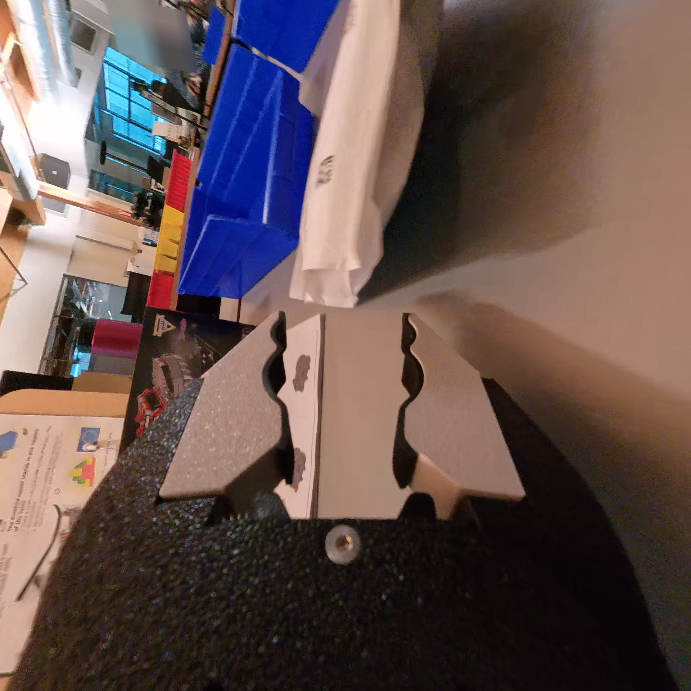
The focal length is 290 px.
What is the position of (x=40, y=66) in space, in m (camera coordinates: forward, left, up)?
(4.530, 4.772, 4.367)

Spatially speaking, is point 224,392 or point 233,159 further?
point 233,159

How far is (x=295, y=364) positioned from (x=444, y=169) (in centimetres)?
21.4

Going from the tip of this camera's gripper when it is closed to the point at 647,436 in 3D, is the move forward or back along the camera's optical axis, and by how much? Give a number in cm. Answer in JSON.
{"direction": "back", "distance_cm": 5.8}

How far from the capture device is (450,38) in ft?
0.631

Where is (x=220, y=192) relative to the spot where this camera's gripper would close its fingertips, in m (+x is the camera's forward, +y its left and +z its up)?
(0.385, 0.231, 0.270)

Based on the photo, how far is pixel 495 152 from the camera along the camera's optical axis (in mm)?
154

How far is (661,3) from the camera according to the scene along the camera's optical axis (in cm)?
10.6

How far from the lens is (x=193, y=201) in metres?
0.537

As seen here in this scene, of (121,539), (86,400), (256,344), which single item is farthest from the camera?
(86,400)

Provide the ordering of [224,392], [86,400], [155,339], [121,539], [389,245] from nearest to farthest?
1. [121,539]
2. [224,392]
3. [389,245]
4. [155,339]
5. [86,400]

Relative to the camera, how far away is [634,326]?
0.330ft

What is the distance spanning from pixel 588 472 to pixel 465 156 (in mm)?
171

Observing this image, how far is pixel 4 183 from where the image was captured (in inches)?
166.66

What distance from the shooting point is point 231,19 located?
7.207ft

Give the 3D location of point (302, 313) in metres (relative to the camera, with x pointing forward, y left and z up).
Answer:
(0.318, 0.048, 0.035)

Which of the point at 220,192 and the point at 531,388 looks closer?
the point at 531,388

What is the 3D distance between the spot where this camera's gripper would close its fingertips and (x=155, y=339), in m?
0.289

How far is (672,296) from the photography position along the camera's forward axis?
0.310 ft

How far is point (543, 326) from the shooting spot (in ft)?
0.406

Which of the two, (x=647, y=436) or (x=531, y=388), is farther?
(x=531, y=388)

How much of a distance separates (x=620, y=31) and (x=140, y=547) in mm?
228

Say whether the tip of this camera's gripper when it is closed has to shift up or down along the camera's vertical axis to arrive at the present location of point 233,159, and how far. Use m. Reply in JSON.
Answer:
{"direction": "up", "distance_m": 0.283}

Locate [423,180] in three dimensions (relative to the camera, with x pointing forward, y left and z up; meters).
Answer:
(0.194, -0.052, 0.110)

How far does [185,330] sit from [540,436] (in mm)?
382

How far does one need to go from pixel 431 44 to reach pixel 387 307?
0.134 metres

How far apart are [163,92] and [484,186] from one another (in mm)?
4089
